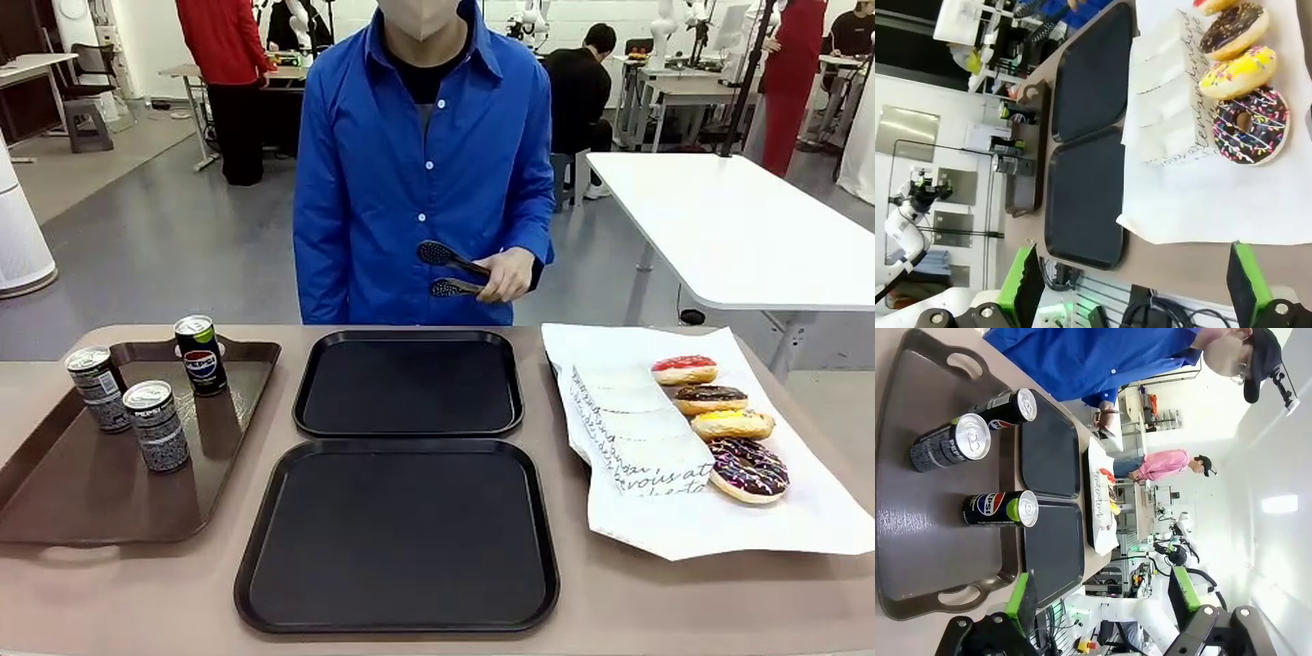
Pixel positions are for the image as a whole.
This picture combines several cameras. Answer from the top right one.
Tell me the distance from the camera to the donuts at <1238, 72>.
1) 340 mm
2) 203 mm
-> 1)
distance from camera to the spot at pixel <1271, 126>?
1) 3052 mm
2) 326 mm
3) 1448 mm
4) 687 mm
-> 2)
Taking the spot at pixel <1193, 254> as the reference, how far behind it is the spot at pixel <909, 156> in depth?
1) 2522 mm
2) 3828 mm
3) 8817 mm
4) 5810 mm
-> 1)
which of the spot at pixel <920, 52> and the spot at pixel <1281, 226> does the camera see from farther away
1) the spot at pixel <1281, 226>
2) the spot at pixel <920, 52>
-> 2)
